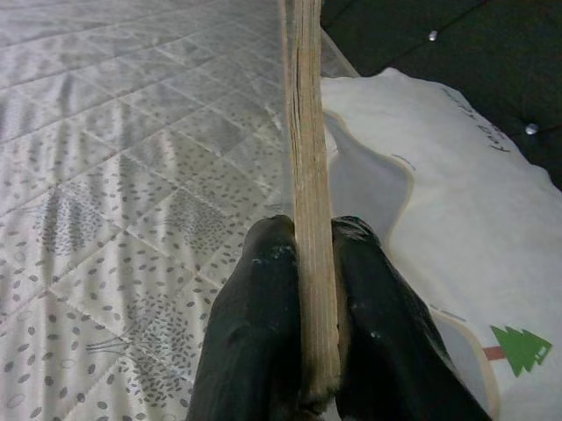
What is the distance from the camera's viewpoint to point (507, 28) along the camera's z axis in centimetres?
56.9

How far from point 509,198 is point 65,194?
507 millimetres

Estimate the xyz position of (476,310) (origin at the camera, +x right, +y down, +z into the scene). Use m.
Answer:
(0.180, 0.094, 0.333)

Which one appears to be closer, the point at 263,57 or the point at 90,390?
the point at 90,390

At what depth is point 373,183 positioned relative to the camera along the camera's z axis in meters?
0.441

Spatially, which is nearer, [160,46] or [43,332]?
[43,332]

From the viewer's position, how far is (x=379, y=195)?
430mm

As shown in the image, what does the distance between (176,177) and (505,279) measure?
0.405m

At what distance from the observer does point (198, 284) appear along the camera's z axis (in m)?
0.393

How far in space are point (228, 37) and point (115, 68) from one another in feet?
1.033

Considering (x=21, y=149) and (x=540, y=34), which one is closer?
(x=21, y=149)

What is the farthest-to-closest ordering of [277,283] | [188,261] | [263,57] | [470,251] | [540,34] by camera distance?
[263,57] > [540,34] > [188,261] > [470,251] > [277,283]

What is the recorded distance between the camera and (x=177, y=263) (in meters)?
0.402

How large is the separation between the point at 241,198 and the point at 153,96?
0.252 metres

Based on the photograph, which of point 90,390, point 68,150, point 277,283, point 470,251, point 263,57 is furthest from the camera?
point 263,57

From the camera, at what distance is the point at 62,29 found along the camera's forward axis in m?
0.639

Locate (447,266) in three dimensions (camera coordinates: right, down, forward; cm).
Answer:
(16.5, 5.7, 36.0)

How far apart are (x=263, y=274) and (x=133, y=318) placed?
331 millimetres

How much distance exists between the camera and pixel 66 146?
46.1 cm

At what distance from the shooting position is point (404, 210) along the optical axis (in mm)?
400

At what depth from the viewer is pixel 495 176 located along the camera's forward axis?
1.353 ft

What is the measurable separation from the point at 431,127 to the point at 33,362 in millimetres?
494

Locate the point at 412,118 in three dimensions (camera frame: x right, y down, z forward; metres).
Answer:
(0.171, -0.122, 0.476)
